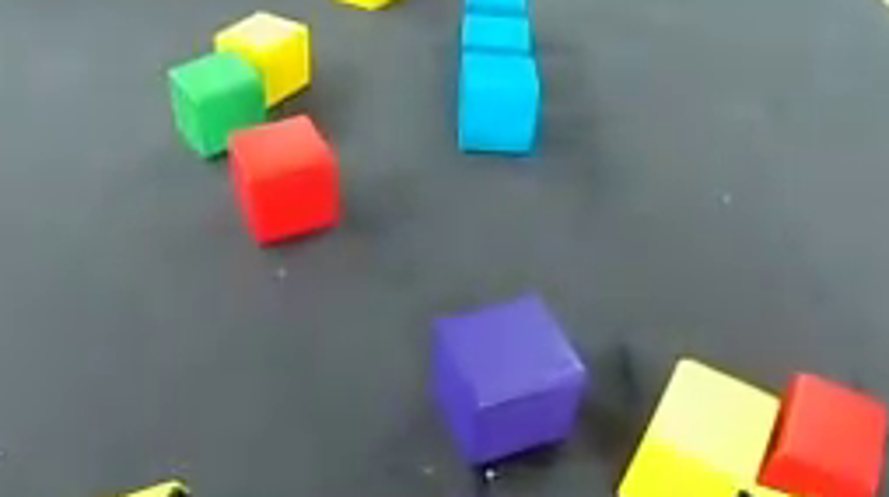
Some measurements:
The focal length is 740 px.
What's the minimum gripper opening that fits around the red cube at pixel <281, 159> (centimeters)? Approx. 3.4 cm
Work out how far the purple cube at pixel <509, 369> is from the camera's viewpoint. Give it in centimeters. Approx. 18.0 cm
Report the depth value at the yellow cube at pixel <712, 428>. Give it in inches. Approx. 6.7 in
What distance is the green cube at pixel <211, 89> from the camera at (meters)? Approx. 0.269 m
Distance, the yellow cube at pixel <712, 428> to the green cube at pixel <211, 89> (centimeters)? Approx. 21.5 cm
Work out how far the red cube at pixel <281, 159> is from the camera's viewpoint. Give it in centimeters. Approx. 23.7 cm
